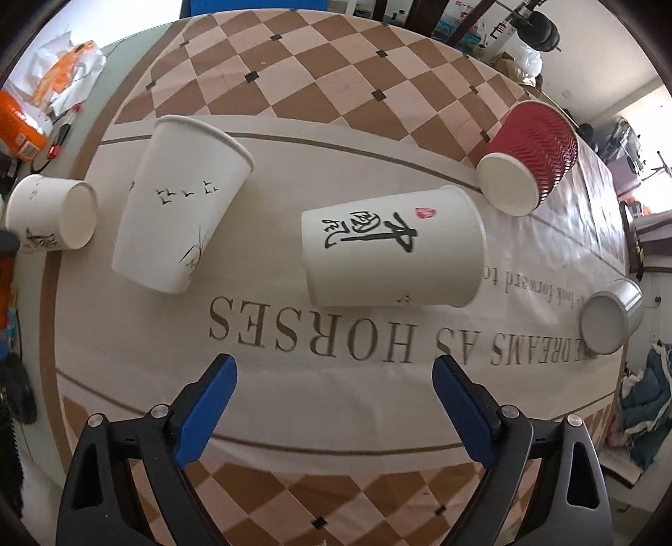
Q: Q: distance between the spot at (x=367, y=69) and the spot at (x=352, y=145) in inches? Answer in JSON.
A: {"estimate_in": 4.4}
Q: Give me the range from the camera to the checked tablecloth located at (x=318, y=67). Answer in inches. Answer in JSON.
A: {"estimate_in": 7.4}
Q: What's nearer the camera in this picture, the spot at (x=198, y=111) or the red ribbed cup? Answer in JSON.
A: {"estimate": "red ribbed cup"}
